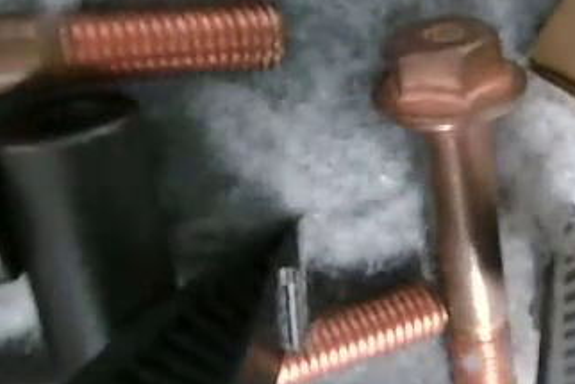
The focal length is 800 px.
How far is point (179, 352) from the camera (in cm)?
9.9
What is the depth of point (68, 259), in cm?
9.4
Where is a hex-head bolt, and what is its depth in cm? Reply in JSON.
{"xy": [449, 83], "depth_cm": 10.1}
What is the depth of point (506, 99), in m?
0.104
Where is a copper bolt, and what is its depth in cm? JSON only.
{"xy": [388, 324], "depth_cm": 11.6}
